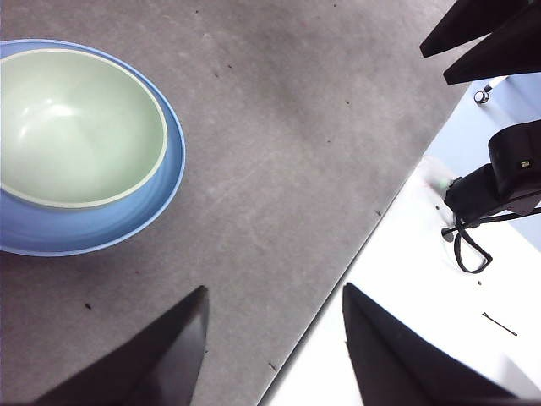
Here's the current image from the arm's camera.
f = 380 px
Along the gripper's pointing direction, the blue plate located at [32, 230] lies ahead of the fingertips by 12.6 cm.
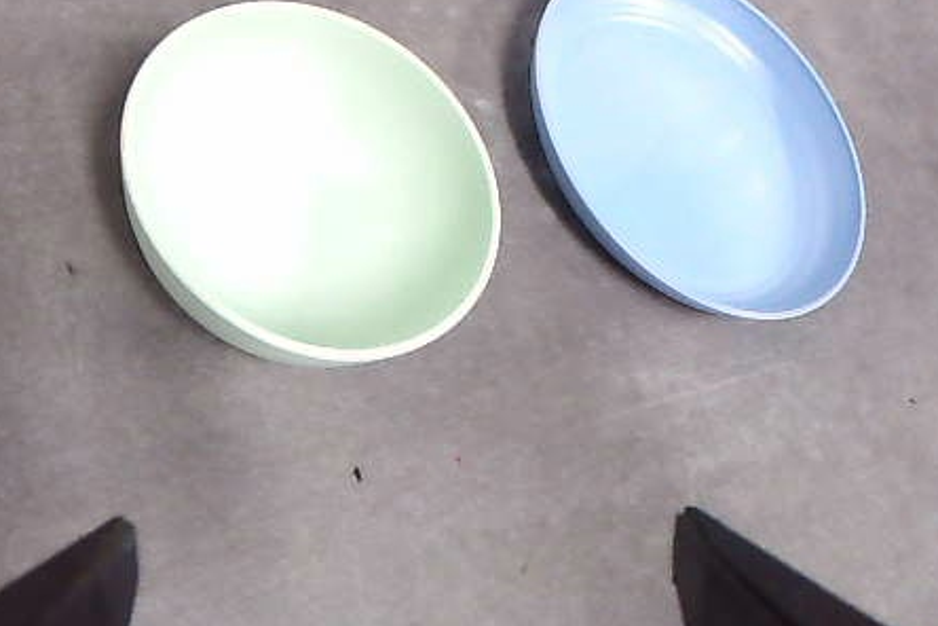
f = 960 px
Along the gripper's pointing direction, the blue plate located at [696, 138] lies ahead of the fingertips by 39.2 cm.
